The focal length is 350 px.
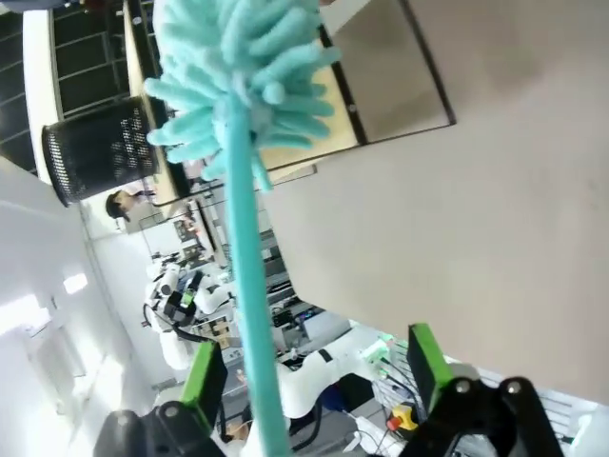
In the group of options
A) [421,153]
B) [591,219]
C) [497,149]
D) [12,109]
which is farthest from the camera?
[12,109]

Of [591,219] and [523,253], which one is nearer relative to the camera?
[591,219]

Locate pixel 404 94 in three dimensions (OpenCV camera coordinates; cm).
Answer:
(17.5, -23.8, 52.2)

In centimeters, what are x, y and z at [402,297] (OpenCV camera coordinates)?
(24.1, 13.6, 77.7)

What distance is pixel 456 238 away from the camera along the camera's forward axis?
1.764ft

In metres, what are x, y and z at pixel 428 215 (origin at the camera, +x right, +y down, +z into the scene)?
(0.231, -0.042, 0.587)

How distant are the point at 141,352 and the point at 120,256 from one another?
178.8 centimetres

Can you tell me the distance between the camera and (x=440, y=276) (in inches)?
24.17

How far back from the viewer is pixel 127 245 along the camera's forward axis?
5.29m

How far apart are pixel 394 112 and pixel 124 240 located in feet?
18.42

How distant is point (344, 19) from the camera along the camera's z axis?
23.03 inches

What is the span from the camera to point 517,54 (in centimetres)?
30.3

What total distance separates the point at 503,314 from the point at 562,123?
31.5cm

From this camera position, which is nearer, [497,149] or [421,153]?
[497,149]

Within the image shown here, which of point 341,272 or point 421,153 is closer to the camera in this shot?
point 421,153

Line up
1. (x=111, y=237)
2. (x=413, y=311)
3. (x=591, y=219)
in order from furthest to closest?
(x=111, y=237), (x=413, y=311), (x=591, y=219)

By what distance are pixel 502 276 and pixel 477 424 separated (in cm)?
45.6

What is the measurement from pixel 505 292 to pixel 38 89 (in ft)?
18.81

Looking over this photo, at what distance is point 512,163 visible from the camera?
1.244ft

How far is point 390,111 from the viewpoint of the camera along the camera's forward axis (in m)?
0.57

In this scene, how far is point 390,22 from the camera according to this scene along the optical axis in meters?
0.47

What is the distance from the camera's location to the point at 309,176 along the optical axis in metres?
1.08

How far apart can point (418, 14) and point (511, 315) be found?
477 mm
